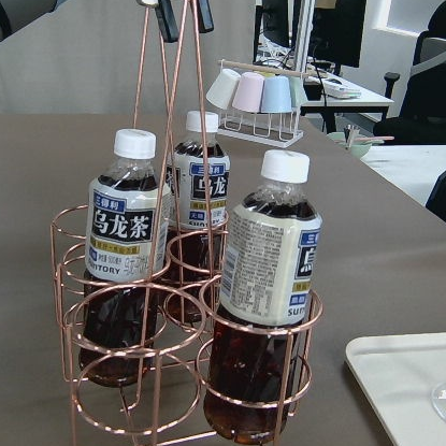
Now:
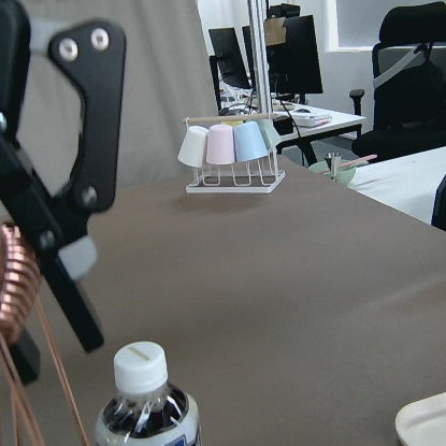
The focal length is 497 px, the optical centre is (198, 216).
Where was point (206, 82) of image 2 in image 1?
[248, 31]
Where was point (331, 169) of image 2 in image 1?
[347, 140]
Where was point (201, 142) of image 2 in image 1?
[231, 85]
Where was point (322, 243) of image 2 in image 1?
[322, 201]
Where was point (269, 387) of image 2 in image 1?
hidden
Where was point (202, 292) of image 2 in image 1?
hidden
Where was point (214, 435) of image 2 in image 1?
hidden
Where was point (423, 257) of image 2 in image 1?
[409, 231]
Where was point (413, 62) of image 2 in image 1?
out of view
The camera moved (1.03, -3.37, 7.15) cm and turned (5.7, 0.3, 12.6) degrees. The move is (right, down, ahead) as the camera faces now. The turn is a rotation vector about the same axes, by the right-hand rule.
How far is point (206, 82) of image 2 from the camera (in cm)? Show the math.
Same point in image 1: (248, 31)
Lens distortion: small
With the camera's turn undone = (248, 31) rotated by (-5.7, -0.3, -12.6) degrees = (209, 79)
Shift in x = 209 − 206 = 3 px, too small to triangulate
Depth ≈ 195.6 cm
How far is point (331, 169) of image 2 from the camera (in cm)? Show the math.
Same point in image 1: (347, 140)
Lens distortion: small
With the camera's turn undone = (347, 140) rotated by (-5.7, -0.3, -12.6) degrees = (328, 160)
Shift in y = 160 − 169 = -9 px, too small to triangulate
Depth ≈ 135.2 cm
